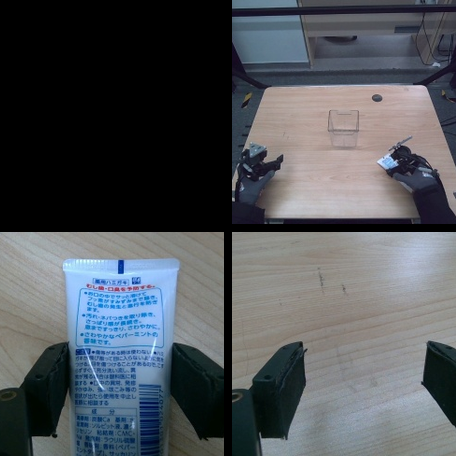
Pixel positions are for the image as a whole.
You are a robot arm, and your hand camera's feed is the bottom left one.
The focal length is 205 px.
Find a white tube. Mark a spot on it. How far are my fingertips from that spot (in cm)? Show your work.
Where the fingertips would meet: at (118, 356), depth ≈ 11.2 cm
White tube: at (119, 355), depth ≈ 9.0 cm
Forward = object depth - fingertip depth = 9.0 - 11.2 = -2.2 cm
Right of the fingertips ≈ -0.1 cm
Down from the fingertips ≈ -0.2 cm
Distance = √(forward² + right² + down²) = √((-2.2)² + (-0.1)² + (-0.2)²) = 2.2 cm
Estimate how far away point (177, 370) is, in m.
0.08
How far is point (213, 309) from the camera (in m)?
0.11
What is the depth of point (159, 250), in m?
0.11
